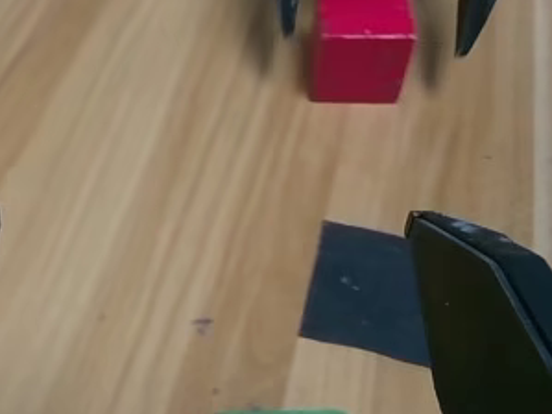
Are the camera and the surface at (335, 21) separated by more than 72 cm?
No.
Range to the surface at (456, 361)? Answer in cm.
It's roughly 10.9 cm from the lens.
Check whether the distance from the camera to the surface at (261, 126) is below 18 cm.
No.
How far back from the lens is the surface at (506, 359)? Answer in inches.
It's roughly 3.8 in from the lens.
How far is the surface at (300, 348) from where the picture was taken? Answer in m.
Approximately 0.269 m.
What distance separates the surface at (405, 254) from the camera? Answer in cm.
29.9 cm or so.
